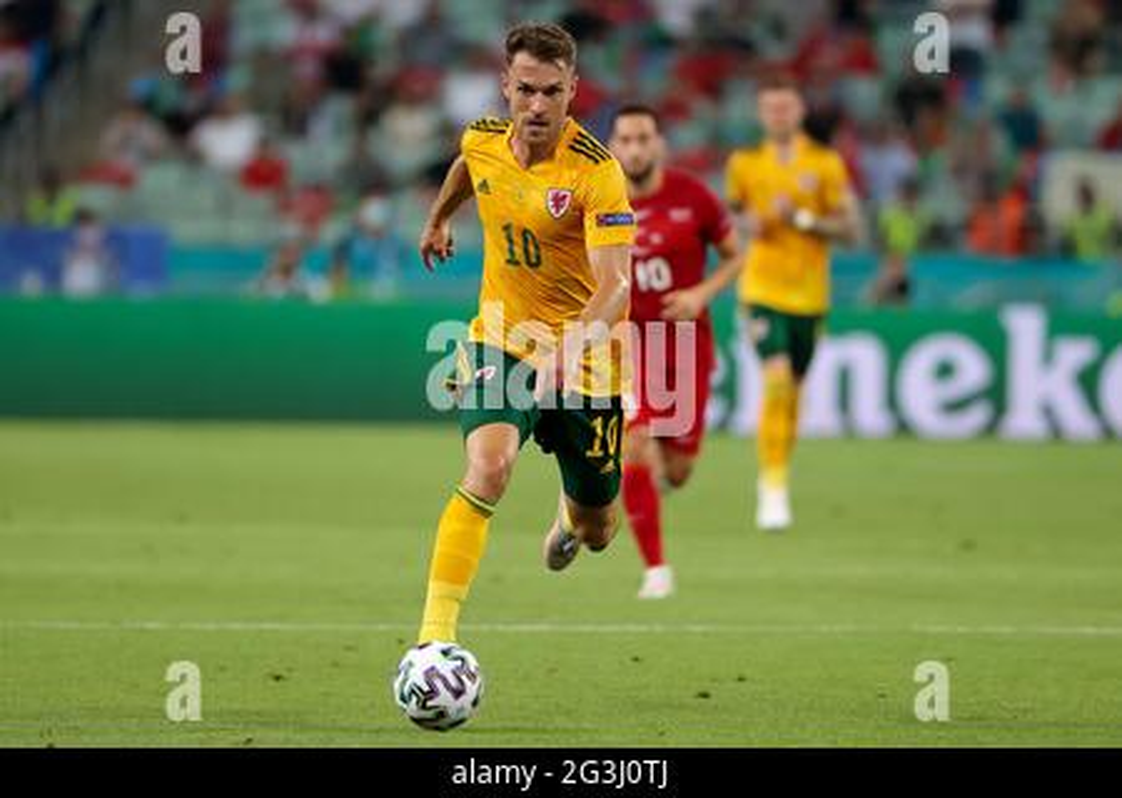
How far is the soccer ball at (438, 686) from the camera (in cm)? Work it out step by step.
Edges: (392, 686), (484, 686)
True span ≈ 30.3 cm
Span in pixels = 484 - 392 = 92 px
Focal length ≈ 2670 px
Distance from the camera = focal length · true span / span in pixels = 2670 · 30.3 / 92 = 879.4 cm
